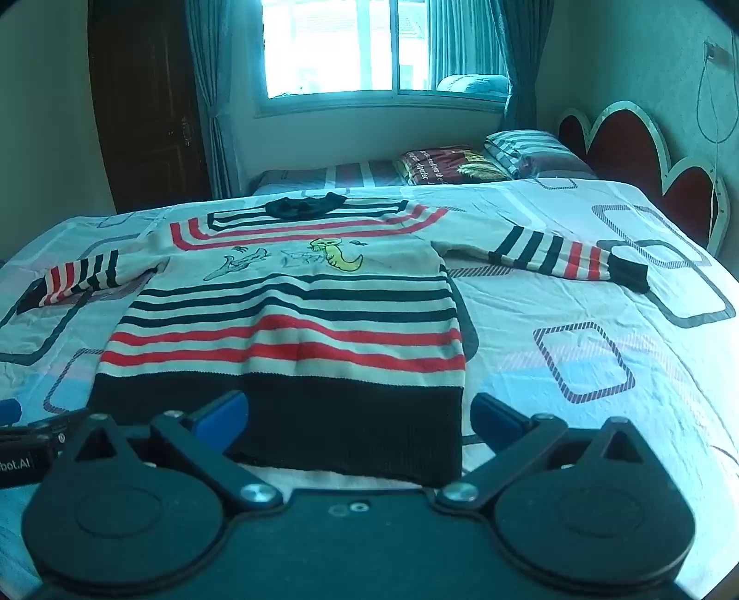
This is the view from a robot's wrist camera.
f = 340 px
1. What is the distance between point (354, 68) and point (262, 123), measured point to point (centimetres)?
about 69 centimetres
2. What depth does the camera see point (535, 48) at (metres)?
about 1.51 metres
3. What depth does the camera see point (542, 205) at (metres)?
about 0.66 metres
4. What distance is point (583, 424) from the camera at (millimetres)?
about 274 millimetres
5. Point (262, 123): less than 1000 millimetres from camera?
no
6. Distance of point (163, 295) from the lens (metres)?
about 0.45 metres
